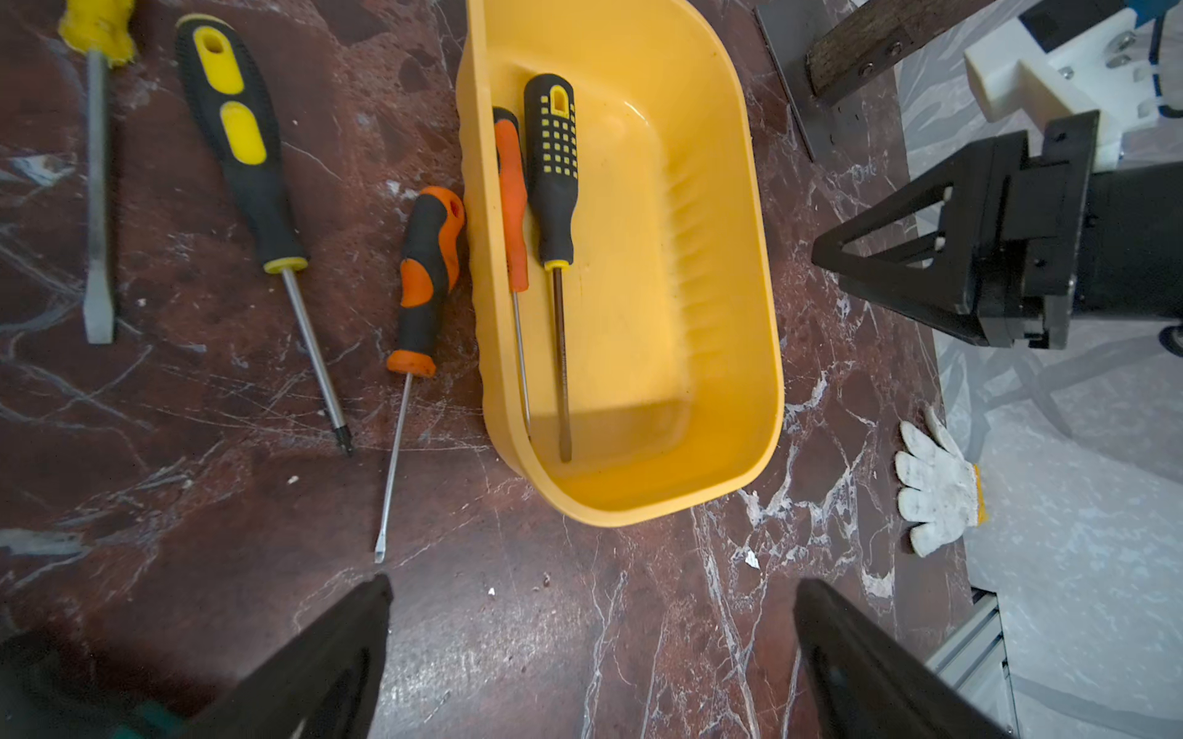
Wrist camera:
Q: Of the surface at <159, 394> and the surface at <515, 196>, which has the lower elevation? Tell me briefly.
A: The surface at <159, 394> is lower.
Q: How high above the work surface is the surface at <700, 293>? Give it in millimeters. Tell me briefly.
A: Its height is 22 mm.
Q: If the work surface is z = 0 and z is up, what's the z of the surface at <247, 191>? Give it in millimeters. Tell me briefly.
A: Its height is 17 mm.
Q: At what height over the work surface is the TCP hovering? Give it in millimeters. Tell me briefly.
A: I'd estimate 117 mm.
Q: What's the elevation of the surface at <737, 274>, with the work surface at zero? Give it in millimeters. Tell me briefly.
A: It's 49 mm up.
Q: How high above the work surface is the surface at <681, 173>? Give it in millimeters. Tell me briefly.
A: Its height is 20 mm.
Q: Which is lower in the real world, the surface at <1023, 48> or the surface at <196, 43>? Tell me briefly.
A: The surface at <196, 43> is lower.
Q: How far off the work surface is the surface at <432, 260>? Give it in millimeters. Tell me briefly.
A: It's 24 mm up.
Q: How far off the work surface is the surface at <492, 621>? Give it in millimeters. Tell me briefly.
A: Its height is 0 mm.
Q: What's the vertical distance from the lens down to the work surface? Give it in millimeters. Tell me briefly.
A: The camera is at 203 mm.
